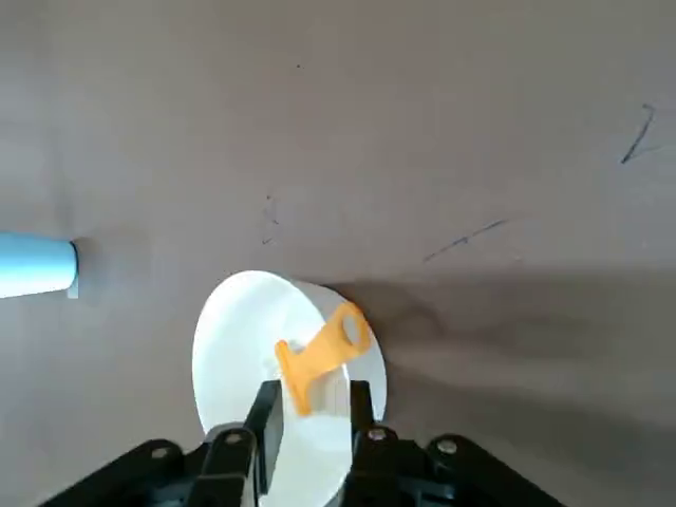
Question: Tell me if the spot at (92,199) is farther away than the spot at (590,160). Write 1 for yes and 0 for no.
Answer: 1

Question: does the spot at (19,305) sit further than 0.27 m away from the lens
Write 1 for yes and 0 for no.
Answer: 1

Question: Who's farther from the camera here, the spot at (284,456) or the spot at (508,413)?
Answer: spot at (284,456)

Question: What's the depth of the spot at (528,429) in this frame in meters? Just the number.
Answer: 0.169

Question: Depth to the spot at (94,144), please. Give it in meters. Just the number.
Answer: 0.429

